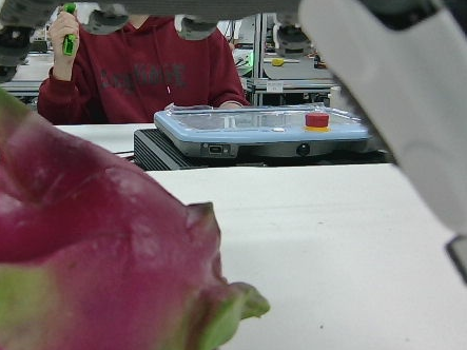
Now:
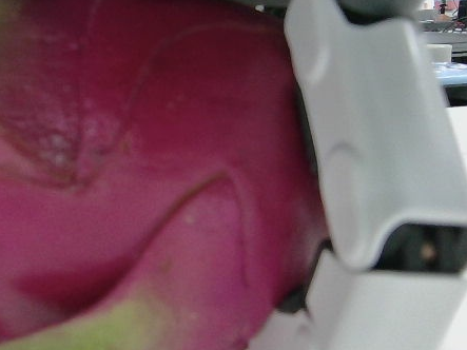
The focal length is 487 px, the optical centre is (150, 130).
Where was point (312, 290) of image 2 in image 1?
out of view
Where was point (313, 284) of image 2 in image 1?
out of view
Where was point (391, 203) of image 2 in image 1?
out of view
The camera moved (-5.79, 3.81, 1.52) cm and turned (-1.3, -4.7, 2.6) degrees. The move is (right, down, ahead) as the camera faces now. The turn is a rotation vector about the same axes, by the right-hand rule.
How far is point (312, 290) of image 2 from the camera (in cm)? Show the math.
Same point in image 1: out of view, so can't triangulate
Depth ≈ 8.1 cm
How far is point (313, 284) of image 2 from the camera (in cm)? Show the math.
Same point in image 1: out of view, so can't triangulate
Depth ≈ 8.1 cm
